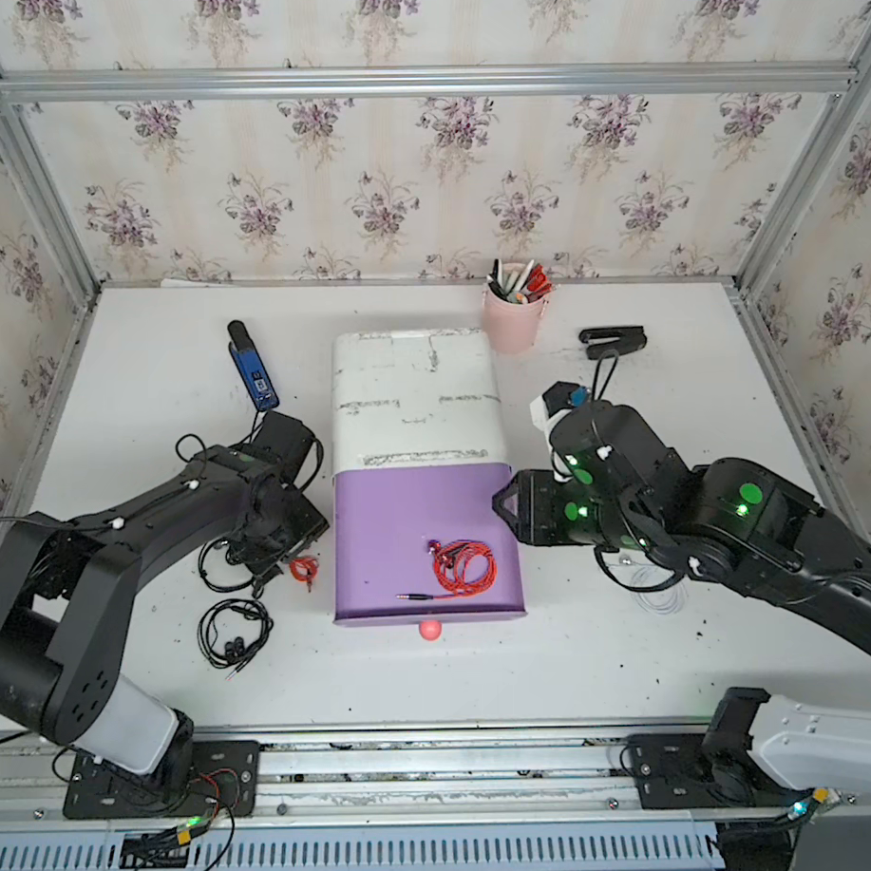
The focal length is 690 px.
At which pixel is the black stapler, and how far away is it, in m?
(624, 338), 1.130 m
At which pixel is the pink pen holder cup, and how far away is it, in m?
(517, 297), 1.044 m
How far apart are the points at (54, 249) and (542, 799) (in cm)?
106.4
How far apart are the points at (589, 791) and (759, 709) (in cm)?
21.0
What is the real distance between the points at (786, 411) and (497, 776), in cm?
70.6
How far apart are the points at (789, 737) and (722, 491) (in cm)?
29.7
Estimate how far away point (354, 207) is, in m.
1.161
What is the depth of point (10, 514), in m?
1.004
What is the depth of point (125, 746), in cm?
58.4
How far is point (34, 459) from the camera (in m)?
1.056
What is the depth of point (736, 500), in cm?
47.4
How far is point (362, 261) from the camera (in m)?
1.235
